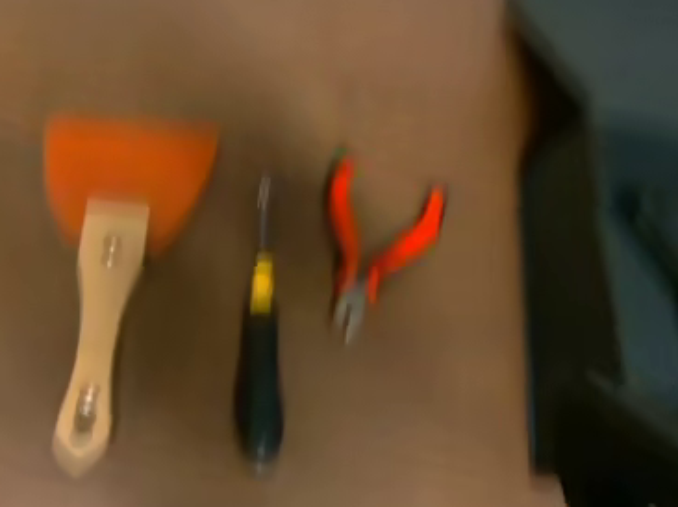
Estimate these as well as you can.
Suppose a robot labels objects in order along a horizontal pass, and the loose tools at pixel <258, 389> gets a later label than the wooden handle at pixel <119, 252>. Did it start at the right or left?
Left.
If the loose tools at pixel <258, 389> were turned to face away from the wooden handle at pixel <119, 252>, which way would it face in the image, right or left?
Right.
